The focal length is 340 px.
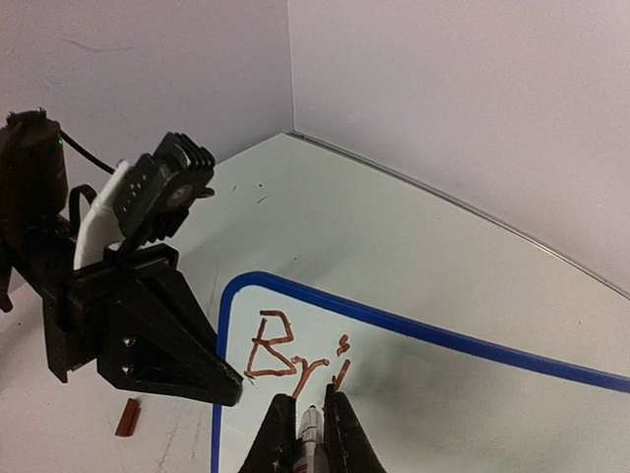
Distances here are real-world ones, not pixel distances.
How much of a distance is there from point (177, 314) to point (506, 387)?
6.44 inches

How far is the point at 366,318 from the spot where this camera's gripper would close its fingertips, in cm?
4.5

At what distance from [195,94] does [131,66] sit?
12.9 cm

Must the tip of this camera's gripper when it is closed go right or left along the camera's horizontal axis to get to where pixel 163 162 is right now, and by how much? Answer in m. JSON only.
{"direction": "left", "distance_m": 0.064}

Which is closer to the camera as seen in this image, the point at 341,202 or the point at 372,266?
the point at 372,266

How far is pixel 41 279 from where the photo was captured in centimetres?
16.6

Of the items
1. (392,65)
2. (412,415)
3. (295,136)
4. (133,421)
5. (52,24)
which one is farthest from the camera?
(295,136)

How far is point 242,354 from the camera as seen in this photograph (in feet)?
0.510

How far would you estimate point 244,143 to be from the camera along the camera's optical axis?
0.654m

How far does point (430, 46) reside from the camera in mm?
426

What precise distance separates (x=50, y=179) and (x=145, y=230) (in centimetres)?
8.8

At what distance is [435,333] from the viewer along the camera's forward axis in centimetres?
12.0

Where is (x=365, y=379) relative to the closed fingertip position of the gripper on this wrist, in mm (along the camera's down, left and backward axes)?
(8, -22, -39)

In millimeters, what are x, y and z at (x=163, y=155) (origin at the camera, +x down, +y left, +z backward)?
(-36, 63, -137)

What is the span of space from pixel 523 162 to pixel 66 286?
1.747 ft

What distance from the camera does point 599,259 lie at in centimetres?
38.2

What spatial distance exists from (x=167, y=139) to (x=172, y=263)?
0.099 metres

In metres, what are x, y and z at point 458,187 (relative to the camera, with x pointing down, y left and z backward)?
(-0.083, -0.250, -0.523)

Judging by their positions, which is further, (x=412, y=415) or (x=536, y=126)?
(x=536, y=126)

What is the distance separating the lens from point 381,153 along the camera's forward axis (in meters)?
0.603

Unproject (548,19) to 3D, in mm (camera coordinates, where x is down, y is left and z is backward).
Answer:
(-269, -298, -285)

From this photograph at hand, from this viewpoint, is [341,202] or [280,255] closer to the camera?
[280,255]

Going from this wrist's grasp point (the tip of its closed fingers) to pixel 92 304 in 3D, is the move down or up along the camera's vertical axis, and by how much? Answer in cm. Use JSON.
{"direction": "up", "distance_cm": 1.9}

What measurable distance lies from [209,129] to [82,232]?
18.76 inches

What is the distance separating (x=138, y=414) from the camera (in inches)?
10.84

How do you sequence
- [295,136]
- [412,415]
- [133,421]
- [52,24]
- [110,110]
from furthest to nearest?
[295,136], [110,110], [52,24], [133,421], [412,415]

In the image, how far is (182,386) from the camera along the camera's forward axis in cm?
16.0
